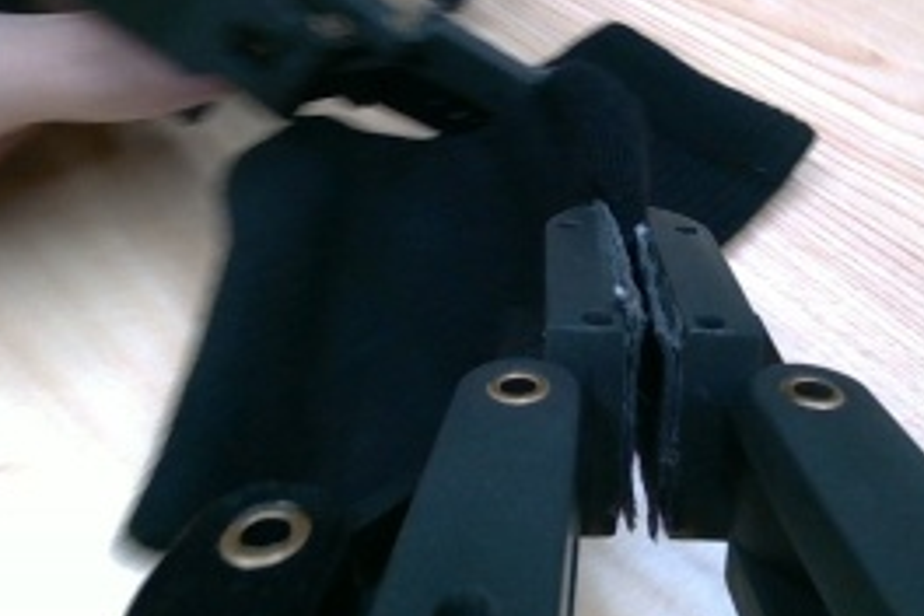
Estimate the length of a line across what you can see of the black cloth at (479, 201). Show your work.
Real size ≈ 15.3 cm
Opposite edges: (158, 461), (665, 52)
Size in pixels = √((665 - 158)² + (461 - 52)²) = 651 px
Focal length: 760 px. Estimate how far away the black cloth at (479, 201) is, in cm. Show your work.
Distance from the camera = focal length × real size / size in pixels = 760 × 15.3 / 651 = 17.9 cm
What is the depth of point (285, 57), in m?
0.117
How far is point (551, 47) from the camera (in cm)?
21.8
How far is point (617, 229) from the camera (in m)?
0.112
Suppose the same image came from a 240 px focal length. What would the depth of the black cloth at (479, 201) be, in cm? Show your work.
Distance from the camera = focal length × real size / size in pixels = 240 × 15.3 / 651 = 5.6 cm
